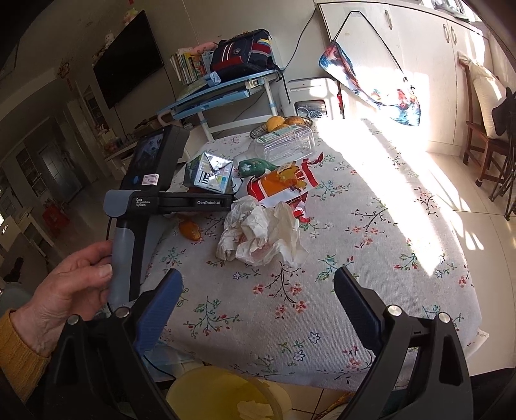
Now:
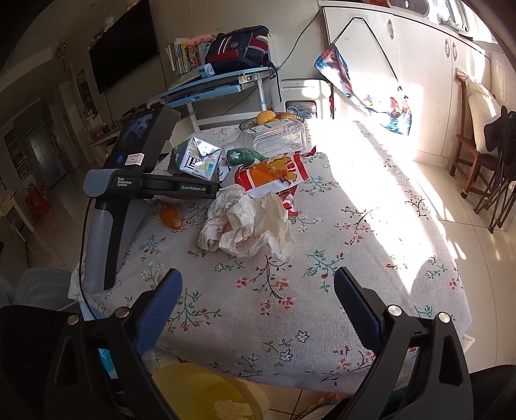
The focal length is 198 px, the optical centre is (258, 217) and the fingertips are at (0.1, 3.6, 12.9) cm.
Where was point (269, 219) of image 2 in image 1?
[282, 227]
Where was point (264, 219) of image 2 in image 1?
[277, 227]
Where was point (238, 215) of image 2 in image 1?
[251, 226]
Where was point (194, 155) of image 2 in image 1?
[207, 170]
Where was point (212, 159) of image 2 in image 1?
[225, 172]
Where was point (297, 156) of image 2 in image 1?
[305, 164]
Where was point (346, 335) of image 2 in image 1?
[354, 336]
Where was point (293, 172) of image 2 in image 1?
[302, 180]
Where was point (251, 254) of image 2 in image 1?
[266, 262]
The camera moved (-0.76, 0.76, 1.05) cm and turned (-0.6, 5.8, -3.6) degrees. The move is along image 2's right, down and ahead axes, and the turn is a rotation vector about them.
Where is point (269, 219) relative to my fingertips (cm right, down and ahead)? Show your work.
Match in image 1: (282, 227)
Lens distortion: small
Corrected for the turn = (282, 227) rotated by (0.6, -5.8, 3.6) degrees = (261, 226)
Shift in x = 261 - 269 = -8 px, too small to triangulate
Estimated depth ≈ 18.5 cm
Right of the camera = (x - centre x) · depth / focal length = (269 - 258) · 18.5 / 198 = 1.0 cm
Down from the camera = (y - centre y) · depth / focal length = (219 - 217) · 18.5 / 198 = 0.2 cm
Offset = (right, down, depth) - fingertips = (1.0, 0.2, 18.5) - (0.1, 3.6, 12.9) = (0.9, -3.4, 5.6) cm
Between the fingers? no
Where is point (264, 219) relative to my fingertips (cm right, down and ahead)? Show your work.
Match in image 1: (277, 227)
Lens distortion: small
Corrected for the turn = (277, 227) rotated by (0.6, -5.8, 3.6) degrees = (256, 225)
Shift in x = 256 - 264 = -8 px, too small to triangulate
Estimated depth ≈ 18.8 cm
Right of the camera = (x - centre x) · depth / focal length = (264 - 258) · 18.8 / 198 = 0.6 cm
Down from the camera = (y - centre y) · depth / focal length = (219 - 217) · 18.8 / 198 = 0.2 cm
Offset = (right, down, depth) - fingertips = (0.6, 0.2, 18.8) - (0.1, 3.6, 12.9) = (0.5, -3.4, 5.9) cm
Between the fingers? no
